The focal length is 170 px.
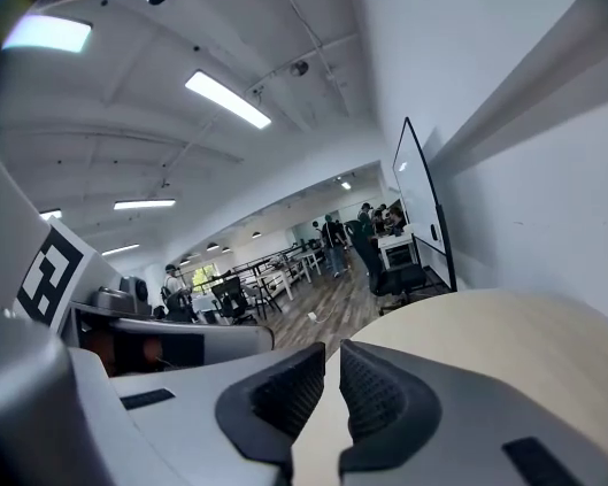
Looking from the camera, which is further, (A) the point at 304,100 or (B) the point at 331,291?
(B) the point at 331,291

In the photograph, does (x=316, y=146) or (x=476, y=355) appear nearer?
(x=476, y=355)

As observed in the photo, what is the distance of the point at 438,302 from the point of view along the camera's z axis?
601 millimetres

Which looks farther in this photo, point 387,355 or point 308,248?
point 308,248

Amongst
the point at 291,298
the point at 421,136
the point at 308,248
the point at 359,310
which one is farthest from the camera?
the point at 308,248

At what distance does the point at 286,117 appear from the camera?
10.086 ft

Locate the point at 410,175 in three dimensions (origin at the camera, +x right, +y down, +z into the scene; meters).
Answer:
(0.871, -0.588, 1.245)

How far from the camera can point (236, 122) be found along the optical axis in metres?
2.87

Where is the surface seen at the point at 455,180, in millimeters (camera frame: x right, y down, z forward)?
(1106, -495, 978)

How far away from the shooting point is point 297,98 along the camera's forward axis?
2.53 m

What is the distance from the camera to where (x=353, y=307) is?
2628 mm

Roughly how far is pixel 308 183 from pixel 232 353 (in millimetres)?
3644

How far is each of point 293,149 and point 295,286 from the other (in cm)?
366.1

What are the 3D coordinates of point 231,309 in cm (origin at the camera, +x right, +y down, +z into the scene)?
(-139.4, 122.8, 309.5)

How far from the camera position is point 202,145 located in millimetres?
3120

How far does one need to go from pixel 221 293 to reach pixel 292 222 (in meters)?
2.99

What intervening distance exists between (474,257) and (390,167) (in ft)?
7.99

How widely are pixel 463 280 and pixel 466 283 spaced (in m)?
0.05

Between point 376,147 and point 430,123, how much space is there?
2.37 metres

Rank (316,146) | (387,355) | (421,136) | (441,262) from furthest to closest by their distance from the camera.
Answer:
1. (316,146)
2. (441,262)
3. (421,136)
4. (387,355)

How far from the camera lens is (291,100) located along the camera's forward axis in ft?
8.23

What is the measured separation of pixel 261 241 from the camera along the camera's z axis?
5544 millimetres

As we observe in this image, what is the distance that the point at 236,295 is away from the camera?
10.499 feet
